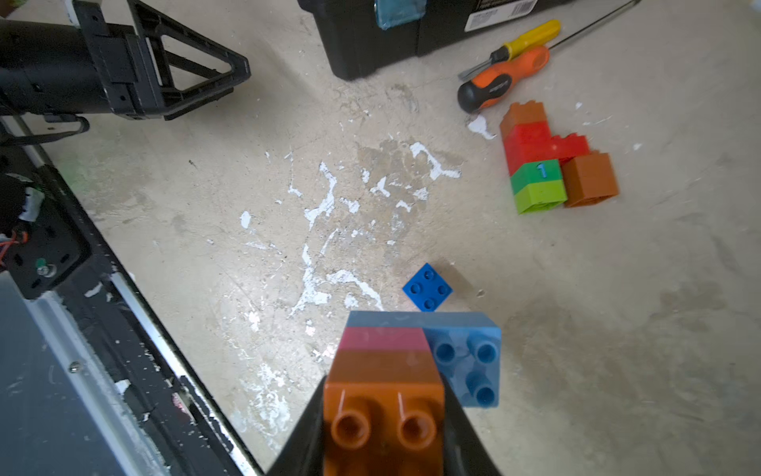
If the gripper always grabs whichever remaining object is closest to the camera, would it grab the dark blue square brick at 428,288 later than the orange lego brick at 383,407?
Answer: yes
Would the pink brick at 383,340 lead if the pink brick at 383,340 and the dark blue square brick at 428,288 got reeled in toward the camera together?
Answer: yes
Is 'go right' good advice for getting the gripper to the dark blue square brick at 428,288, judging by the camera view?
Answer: yes
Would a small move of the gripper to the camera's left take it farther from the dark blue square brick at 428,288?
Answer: yes
